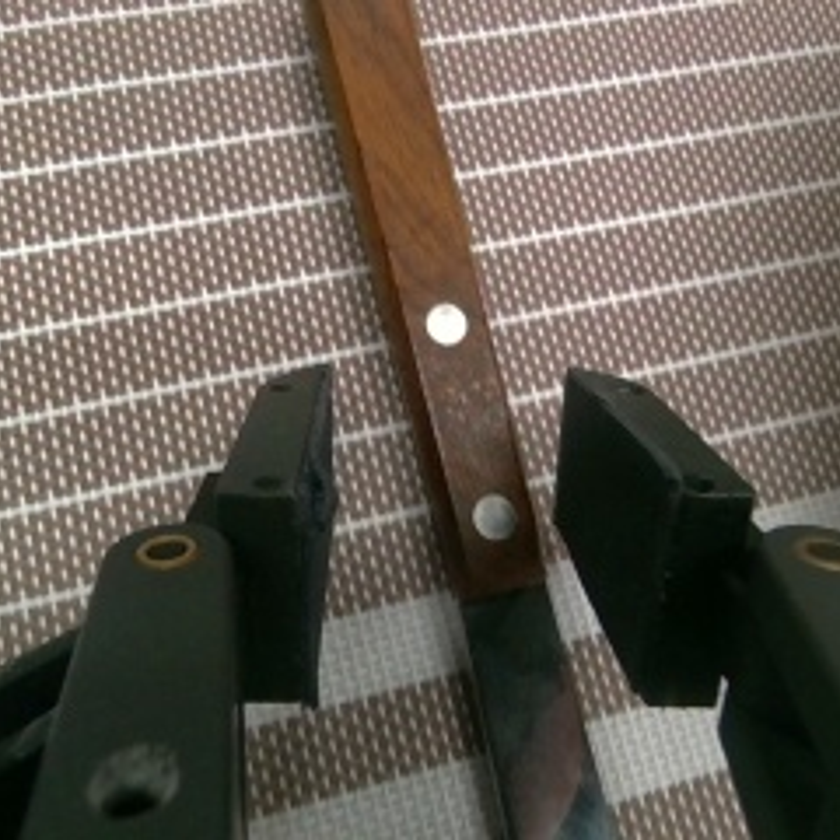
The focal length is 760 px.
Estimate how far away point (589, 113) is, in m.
0.129
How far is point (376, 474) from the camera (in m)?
0.112
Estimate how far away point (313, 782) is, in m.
0.102
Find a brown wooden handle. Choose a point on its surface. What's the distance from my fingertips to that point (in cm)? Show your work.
Where the fingertips would meet: at (439, 463), depth: about 11.2 cm
Brown wooden handle: at (400, 169), depth: about 11.1 cm
Ahead = object depth - fingertip depth = 11.1 - 11.2 = -0.1 cm
Right of the fingertips: about -0.6 cm
Down from the fingertips: about -4.3 cm
Straight-line distance = sqrt(ahead^2 + right^2 + down^2) = sqrt((-0.1)^2 + (-0.6)^2 + (-4.3)^2) = 4.3 cm
